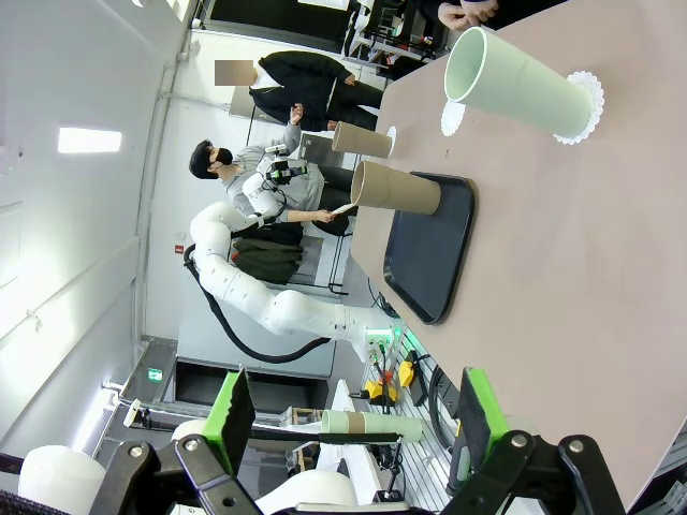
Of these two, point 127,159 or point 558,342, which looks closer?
point 558,342

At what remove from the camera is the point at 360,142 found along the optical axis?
1.03m

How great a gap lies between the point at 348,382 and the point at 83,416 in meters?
2.80

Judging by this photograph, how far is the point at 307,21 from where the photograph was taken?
3.82 meters

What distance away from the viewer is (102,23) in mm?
2089

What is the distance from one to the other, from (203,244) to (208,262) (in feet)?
0.23

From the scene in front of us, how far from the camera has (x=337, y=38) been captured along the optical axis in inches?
155.08

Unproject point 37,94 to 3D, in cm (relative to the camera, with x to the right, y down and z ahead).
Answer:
(-186.6, -105.7, 163.2)

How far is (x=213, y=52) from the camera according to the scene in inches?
149.92

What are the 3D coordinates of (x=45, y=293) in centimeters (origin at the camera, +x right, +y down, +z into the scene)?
(-210.2, 16.4, 214.8)

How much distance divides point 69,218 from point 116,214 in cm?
92.7

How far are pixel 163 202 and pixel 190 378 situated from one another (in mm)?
2386

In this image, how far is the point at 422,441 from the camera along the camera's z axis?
92.0 centimetres

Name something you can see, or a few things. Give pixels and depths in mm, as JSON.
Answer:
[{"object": "free coaster", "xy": [453, 117], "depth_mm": 701}]

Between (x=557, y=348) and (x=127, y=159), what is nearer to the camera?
(x=557, y=348)

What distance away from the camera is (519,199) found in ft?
1.60

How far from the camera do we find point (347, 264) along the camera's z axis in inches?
193.13
